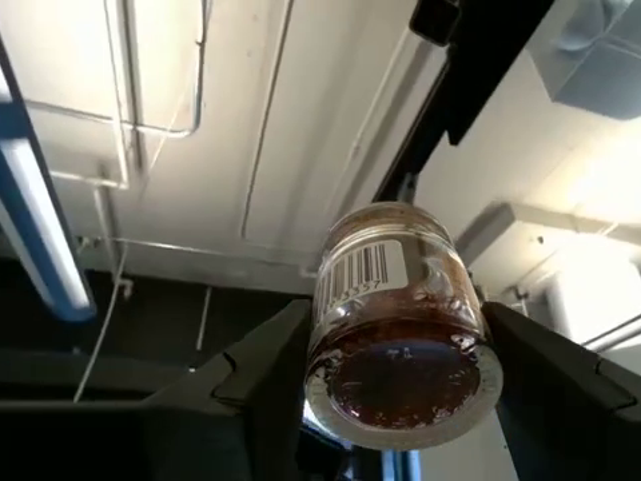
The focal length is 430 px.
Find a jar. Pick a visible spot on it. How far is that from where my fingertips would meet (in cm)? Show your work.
Where the fingertips would meet: pixel (395, 320), depth ≈ 11.0 cm
Jar: pixel (402, 366), depth ≈ 8.6 cm
Forward = object depth - fingertip depth = 8.6 - 11.0 = -2.4 cm
Right of the fingertips ≈ -0.1 cm
Down from the fingertips ≈ 0.5 cm
Total distance = sqrt(forward^2 + right^2 + down^2) = sqrt((-2.4)^2 + (-0.1)^2 + 0.5^2) = 2.5 cm
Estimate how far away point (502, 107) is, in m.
2.24
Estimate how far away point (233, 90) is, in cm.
204.8
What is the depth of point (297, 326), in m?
0.09
